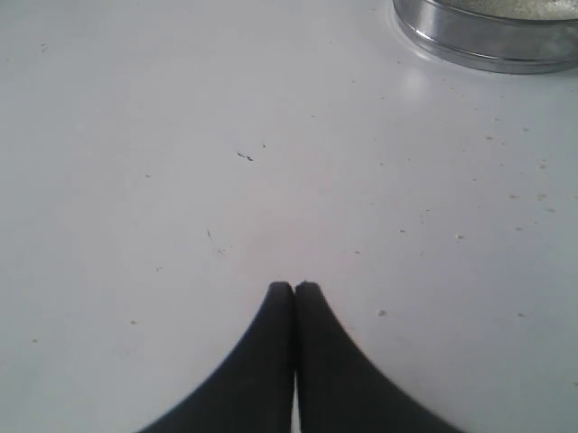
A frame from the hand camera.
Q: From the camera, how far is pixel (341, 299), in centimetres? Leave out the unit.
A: 24.2
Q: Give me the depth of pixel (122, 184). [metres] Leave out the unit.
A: 0.306
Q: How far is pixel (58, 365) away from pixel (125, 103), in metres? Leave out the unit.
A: 0.216
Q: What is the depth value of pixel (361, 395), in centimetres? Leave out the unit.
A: 6.8
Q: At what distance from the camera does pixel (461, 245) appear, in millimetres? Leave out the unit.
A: 261
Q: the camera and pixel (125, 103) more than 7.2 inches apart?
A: Yes.
